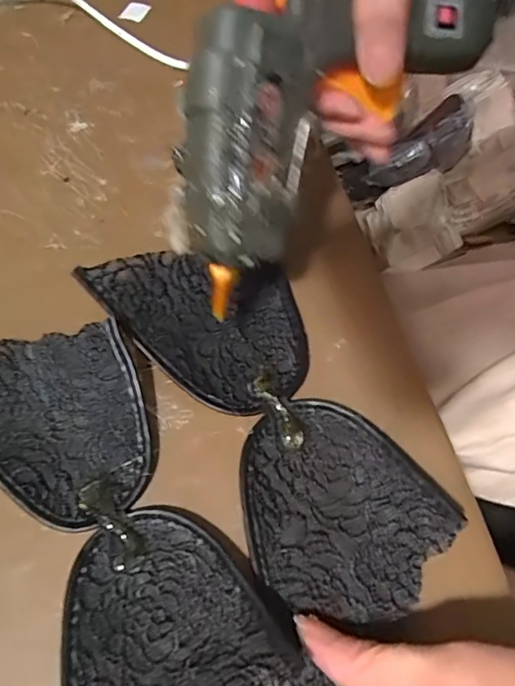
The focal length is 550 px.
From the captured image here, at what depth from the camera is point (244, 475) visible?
0.254 meters

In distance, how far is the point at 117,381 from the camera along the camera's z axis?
260 mm

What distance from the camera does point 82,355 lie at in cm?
26.1

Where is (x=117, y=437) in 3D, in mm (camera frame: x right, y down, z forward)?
(-66, 43, 257)

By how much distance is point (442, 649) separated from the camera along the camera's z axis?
194 mm

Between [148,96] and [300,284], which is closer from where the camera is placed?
[300,284]

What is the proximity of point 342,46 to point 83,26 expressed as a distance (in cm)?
26.5

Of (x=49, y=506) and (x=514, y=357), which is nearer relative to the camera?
(x=49, y=506)

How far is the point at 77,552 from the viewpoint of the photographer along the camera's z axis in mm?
237

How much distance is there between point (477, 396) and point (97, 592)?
257mm

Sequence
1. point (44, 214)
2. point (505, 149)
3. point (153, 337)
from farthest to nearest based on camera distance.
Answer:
point (505, 149)
point (44, 214)
point (153, 337)

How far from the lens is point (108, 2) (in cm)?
41.5

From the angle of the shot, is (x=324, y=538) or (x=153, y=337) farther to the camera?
(x=153, y=337)

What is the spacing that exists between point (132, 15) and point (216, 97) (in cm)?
27.7

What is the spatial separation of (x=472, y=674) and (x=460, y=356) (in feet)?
0.796

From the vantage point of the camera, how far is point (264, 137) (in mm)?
217

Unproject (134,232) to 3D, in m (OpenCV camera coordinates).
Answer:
(-0.074, -0.066, 0.317)

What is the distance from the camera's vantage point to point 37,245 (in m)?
0.304

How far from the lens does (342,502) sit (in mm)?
254

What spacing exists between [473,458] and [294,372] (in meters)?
0.157

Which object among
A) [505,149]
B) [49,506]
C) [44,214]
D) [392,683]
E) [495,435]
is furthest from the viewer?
[505,149]

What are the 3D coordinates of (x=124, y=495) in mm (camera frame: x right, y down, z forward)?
(-60, 66, 247)

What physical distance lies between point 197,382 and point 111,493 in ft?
0.210
